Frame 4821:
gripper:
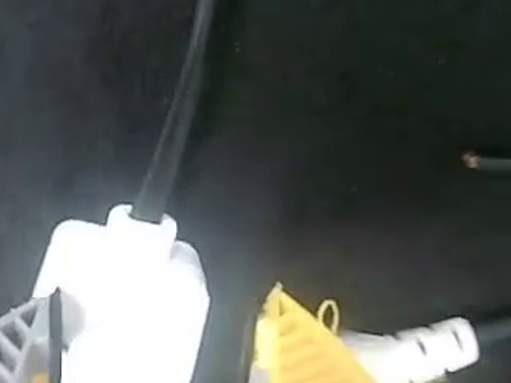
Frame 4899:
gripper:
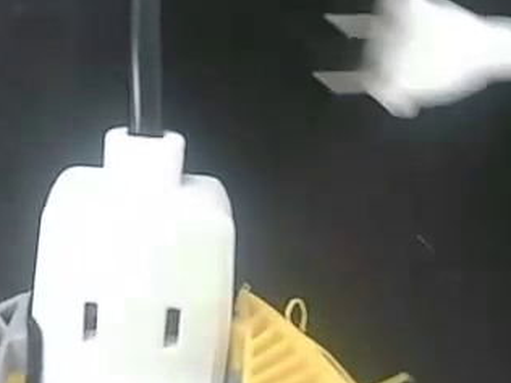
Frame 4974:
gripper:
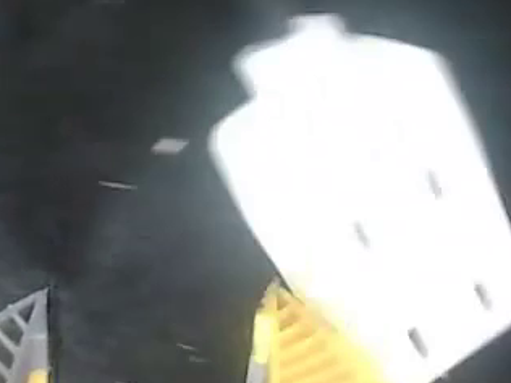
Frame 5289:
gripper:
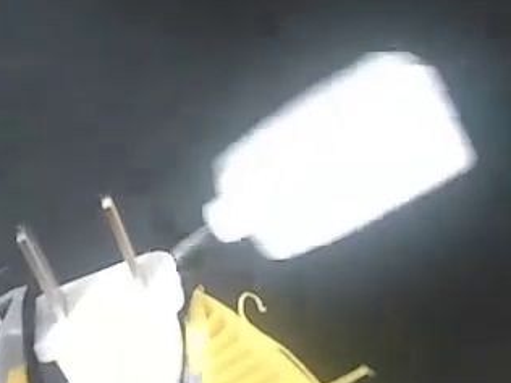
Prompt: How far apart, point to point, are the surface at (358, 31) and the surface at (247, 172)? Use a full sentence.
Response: The straight-line distance between the surface at (358, 31) and the surface at (247, 172) is 1.8 in.

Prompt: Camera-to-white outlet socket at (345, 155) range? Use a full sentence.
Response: The white outlet socket at (345, 155) is at a depth of 6.8 in.

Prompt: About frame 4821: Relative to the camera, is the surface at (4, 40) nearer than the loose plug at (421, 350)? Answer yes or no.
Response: Yes

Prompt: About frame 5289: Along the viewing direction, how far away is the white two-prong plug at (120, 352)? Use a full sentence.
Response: The white two-prong plug at (120, 352) lies at roughly 4.9 in from the camera.

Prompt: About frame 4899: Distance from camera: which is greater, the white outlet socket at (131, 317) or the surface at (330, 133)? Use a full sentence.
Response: Comparing the white outlet socket at (131, 317) with the surface at (330, 133), the object at greater depth is the surface at (330, 133).

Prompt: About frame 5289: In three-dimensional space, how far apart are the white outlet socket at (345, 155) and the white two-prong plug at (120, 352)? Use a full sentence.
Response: The 3D distance between the white outlet socket at (345, 155) and the white two-prong plug at (120, 352) comes to 2.9 in.

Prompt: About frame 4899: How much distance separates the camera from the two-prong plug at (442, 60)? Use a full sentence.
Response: The distance between the lens and the two-prong plug at (442, 60) is 6.7 in.

